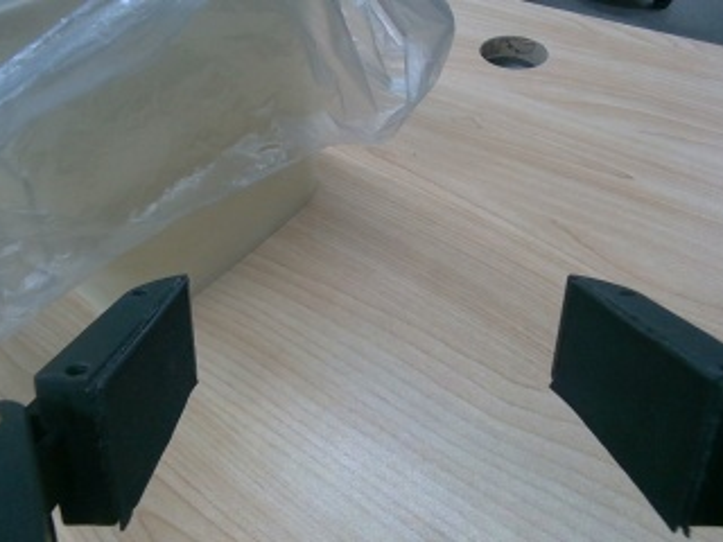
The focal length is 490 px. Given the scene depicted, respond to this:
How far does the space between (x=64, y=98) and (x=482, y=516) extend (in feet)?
0.62

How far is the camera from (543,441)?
194 mm

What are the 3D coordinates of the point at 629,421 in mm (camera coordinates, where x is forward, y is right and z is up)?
(81, 43, -24)

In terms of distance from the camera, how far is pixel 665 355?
74 millimetres

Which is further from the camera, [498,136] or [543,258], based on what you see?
[498,136]

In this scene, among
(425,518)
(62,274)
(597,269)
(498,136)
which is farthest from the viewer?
(498,136)

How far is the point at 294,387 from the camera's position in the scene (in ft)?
0.68

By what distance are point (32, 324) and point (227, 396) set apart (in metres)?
0.11

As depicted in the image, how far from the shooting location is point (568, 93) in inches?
13.44

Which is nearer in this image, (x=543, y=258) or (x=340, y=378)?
(x=340, y=378)

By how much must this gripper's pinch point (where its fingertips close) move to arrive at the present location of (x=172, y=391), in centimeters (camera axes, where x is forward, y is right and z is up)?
(-2.7, -3.6, -1.5)

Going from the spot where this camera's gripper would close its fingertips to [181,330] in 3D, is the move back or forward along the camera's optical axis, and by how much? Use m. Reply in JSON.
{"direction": "back", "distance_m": 0.022}

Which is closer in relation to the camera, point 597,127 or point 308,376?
point 308,376

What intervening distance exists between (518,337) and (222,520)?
143mm

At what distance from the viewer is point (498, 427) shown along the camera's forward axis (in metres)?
0.20

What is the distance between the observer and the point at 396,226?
26.6 centimetres

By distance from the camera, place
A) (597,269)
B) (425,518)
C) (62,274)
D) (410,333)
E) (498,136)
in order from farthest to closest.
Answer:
(498,136)
(597,269)
(410,333)
(425,518)
(62,274)

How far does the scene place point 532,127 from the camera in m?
0.32

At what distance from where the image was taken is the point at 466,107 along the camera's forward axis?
0.33 meters

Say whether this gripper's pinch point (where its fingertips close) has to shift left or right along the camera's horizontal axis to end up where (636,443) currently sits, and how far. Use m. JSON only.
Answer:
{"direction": "right", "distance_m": 0.041}

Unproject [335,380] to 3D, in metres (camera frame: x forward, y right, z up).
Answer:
(0.210, -0.011, -0.047)

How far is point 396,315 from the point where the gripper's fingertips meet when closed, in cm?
12.0

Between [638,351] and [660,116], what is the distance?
307 millimetres

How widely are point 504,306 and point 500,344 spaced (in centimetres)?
2.1

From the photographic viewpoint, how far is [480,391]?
0.21 meters

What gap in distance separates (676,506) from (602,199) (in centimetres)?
23.4

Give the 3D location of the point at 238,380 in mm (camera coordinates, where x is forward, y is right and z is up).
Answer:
(210, -54, -48)
